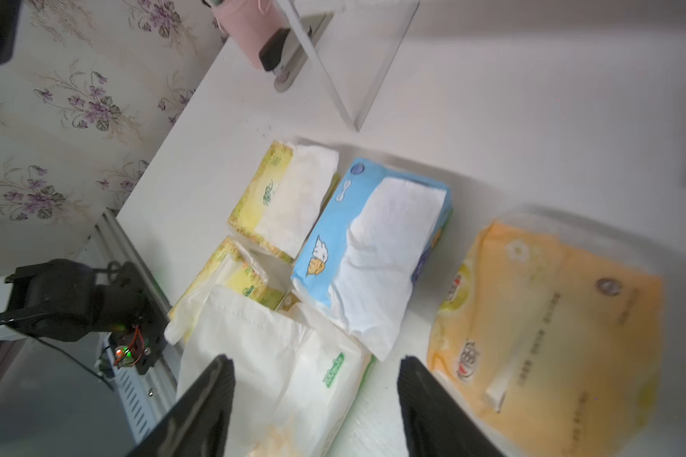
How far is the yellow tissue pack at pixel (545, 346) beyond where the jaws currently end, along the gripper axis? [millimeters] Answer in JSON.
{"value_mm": 60}
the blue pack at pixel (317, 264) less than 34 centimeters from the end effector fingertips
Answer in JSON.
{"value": true}
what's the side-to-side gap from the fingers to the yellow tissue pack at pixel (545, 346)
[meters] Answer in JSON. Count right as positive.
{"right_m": 0.153}
